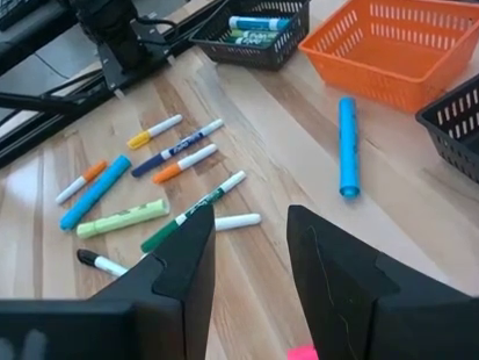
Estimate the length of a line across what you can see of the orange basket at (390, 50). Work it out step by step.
True span ≈ 16.7 cm
Opposite edges: (302, 42), (469, 60)
Apparent span = √((469 - 302)² + (60 - 42)²) = 168 px
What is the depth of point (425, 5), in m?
0.388
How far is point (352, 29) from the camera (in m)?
0.457
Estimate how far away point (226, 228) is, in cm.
37.6
